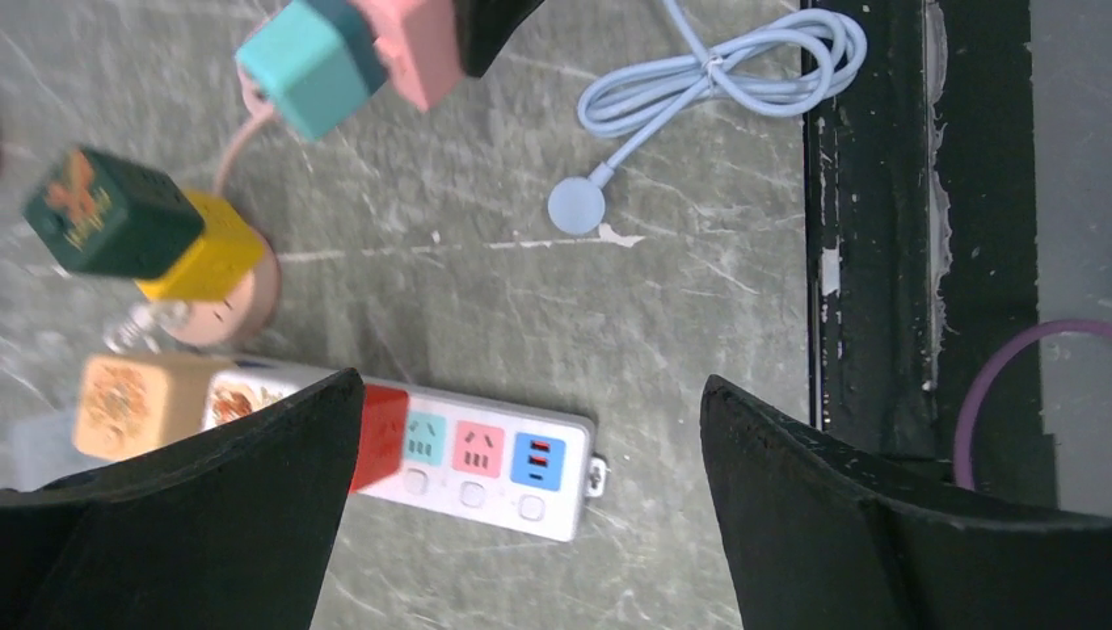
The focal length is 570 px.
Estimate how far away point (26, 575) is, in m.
0.06
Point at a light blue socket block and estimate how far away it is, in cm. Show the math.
Position in the image: (295, 58)
Endpoints: (269, 101), (344, 39)
Apparent span = √((344 − 269)² + (101 − 39)²) = 97 px
Real span ≈ 3.6 cm
Depth = focal length × real span / apparent span = 570 × 3.6 / 97 = 21.2 cm
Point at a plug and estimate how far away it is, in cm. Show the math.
Position in the image: (109, 213)
Endpoints: (65, 268), (155, 169)
Apparent span = √((155 − 65)² + (268 − 169)²) = 134 px
Real span ≈ 7.7 cm
Depth = focal length × real span / apparent span = 570 × 7.7 / 134 = 32.8 cm
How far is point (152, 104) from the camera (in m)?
0.48
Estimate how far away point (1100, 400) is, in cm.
32.3
